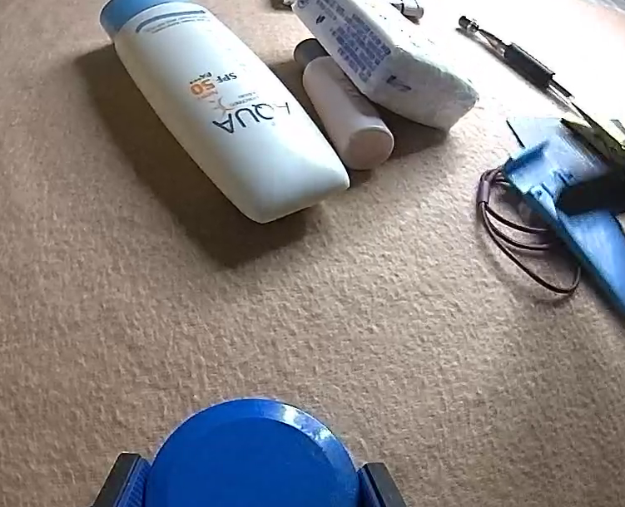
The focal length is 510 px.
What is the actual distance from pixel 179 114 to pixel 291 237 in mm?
57

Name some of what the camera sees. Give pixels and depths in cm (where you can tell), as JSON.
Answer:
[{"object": "round blue lid", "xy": [250, 501], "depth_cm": 10.0}, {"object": "purple band", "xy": [483, 190]}, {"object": "white AQUA bottle", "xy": [225, 102], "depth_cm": 16.4}, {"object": "tissue pack", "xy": [384, 52], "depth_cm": 17.3}, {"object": "small white tube", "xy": [346, 106], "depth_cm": 18.1}]

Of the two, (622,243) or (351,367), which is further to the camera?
(622,243)

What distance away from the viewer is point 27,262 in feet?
0.48

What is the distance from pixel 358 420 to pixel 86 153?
0.14 m

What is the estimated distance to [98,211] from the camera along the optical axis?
161 millimetres

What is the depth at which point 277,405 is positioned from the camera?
115mm

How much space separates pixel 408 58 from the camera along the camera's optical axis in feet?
0.57

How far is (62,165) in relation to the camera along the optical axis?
0.563ft

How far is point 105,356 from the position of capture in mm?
131

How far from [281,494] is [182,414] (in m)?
0.04

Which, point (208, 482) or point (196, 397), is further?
point (196, 397)

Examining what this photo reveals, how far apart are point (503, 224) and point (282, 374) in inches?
4.13

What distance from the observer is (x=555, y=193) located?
194mm

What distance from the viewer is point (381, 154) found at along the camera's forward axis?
18.4cm

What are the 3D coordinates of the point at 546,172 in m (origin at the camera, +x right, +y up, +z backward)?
(0.101, 0.038, -0.203)

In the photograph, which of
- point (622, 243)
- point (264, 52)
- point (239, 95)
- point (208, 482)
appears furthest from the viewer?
point (264, 52)

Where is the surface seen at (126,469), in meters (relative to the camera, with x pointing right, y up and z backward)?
(-0.041, -0.048, -0.102)
